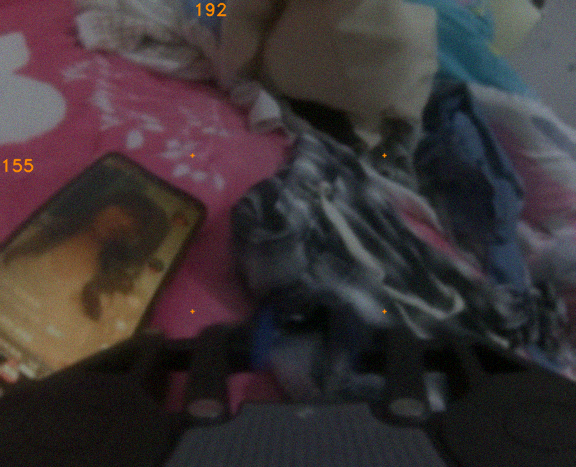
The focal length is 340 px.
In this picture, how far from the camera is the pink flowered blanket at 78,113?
About 19.6 cm.
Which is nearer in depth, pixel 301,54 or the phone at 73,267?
The phone at 73,267.
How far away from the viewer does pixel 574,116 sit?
About 172.3 cm.
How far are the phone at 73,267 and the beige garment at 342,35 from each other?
About 32.0 cm.
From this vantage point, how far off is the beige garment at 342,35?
About 30.7 cm.
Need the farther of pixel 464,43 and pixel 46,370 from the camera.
Pixel 464,43.
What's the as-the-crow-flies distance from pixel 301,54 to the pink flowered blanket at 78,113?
About 24.0 cm.
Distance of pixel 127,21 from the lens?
About 29.2 cm.
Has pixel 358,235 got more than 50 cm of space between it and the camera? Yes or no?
No.
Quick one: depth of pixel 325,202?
About 23.9 cm.
